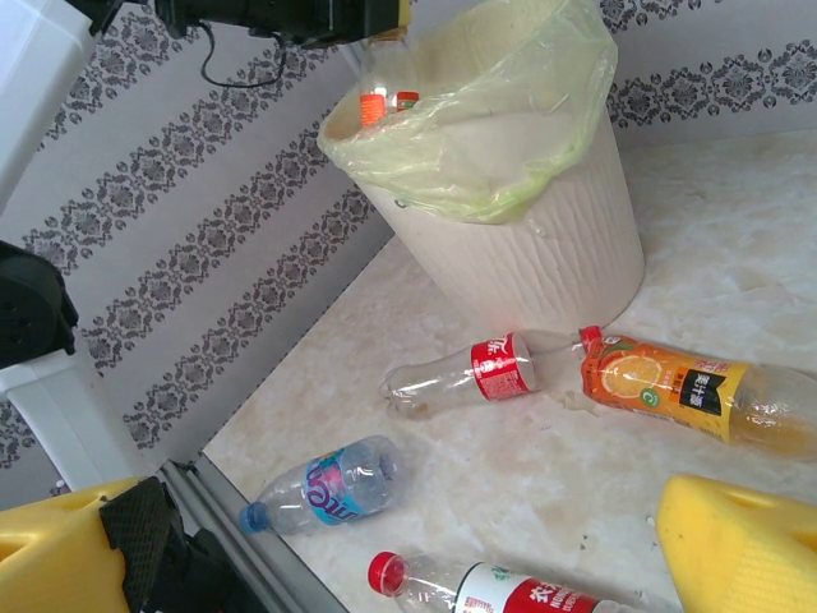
[request] To push the red-and-white bottle at [427, 584] away from the orange-label bottle at [633, 376], which side of the red-and-white bottle at [427, 584] does my hand go on, left or right, from the camera's view?
[reply] Right
[request] If the frame were rotated by one half-turn, where would the red-and-white bottle at [427, 584] sit relative to the orange juice bottle at [761, 408], left or right?
[reply] Right
[request] Would it be false to say the orange juice bottle at [761, 408] is to the left of the orange-label bottle at [633, 376] from the camera's view?
[reply] Yes
[request] Reading the photo as a north-up map, which of the red-and-white bottle at [427, 584] or the orange-label bottle at [633, 376] would you reach first when walking in from its northern edge?
[reply] The orange-label bottle
